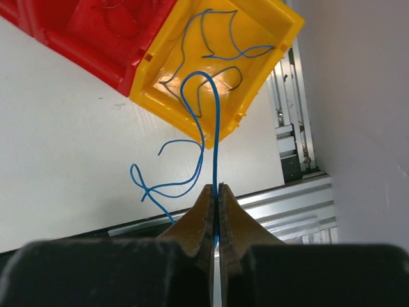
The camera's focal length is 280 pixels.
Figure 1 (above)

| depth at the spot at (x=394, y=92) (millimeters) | 229 |
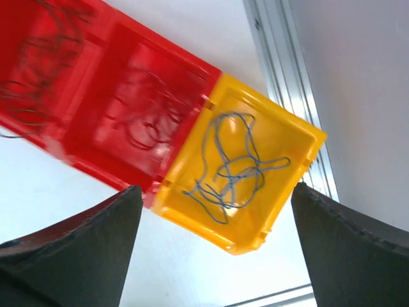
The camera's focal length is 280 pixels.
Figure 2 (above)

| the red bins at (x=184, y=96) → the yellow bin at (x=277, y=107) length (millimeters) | 126 |
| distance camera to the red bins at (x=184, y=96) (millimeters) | 345 |
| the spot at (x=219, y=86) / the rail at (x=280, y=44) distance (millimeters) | 153 |
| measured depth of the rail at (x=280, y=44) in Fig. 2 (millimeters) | 363 |
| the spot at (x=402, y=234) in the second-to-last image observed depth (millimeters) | 269 |
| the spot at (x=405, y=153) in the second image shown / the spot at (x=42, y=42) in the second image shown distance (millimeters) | 408 |
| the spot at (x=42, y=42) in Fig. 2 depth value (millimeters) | 346 |
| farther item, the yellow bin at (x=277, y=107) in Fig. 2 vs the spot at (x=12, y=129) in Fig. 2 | spot at (x=12, y=129) in Fig. 2 |
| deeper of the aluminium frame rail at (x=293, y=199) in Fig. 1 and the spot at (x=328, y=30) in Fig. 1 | aluminium frame rail at (x=293, y=199) in Fig. 1 |
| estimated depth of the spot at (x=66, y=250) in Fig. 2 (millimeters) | 77 |
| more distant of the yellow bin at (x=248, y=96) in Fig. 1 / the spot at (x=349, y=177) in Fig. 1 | spot at (x=349, y=177) in Fig. 1 |
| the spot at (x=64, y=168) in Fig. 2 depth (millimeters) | 374 |
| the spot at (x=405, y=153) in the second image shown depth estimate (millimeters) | 213 |
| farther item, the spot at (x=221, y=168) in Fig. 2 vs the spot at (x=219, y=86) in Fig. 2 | spot at (x=221, y=168) in Fig. 2 |
